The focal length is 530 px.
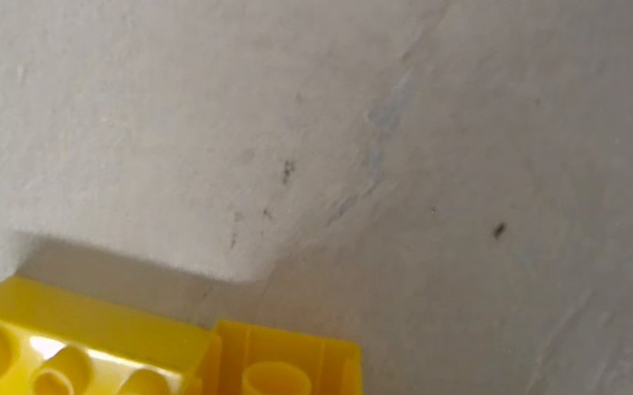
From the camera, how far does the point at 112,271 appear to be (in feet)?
0.382

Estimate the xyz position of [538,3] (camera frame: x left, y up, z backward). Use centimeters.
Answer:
(-4.0, 3.3, -10.2)

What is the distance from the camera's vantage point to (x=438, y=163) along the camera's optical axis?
10.8cm

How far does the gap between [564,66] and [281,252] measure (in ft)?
0.209

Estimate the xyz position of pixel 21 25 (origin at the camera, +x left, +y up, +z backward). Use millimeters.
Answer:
(63, 34, -107)

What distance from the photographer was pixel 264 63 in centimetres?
10.6

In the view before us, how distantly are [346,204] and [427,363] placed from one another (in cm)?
3.7

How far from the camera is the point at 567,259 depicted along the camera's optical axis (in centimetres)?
11.1

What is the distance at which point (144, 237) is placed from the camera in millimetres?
114

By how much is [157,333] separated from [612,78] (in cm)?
10.0

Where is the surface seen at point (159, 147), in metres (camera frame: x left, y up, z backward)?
(0.034, 0.010, -0.110)

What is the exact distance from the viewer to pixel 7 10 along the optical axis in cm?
10.6

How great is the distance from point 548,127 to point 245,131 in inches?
2.30

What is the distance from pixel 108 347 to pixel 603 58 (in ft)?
0.351

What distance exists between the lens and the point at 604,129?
10.5cm

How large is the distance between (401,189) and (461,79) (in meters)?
0.023

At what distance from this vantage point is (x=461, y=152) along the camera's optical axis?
107 millimetres

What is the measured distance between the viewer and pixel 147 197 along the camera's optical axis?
113 mm
